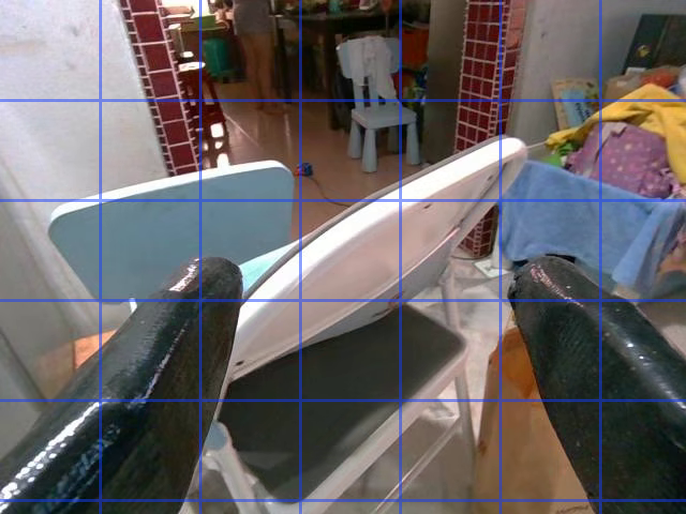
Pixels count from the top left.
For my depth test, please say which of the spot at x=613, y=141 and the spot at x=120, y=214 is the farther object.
The spot at x=613, y=141.
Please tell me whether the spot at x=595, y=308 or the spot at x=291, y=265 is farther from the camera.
The spot at x=291, y=265.
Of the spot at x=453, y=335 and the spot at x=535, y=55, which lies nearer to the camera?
The spot at x=453, y=335.
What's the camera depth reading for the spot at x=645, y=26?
119.0 centimetres.
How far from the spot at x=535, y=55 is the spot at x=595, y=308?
139.1 centimetres.
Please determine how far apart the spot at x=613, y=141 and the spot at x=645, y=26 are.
41.3 centimetres.
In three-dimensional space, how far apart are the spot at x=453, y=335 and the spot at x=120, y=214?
53.7 centimetres.
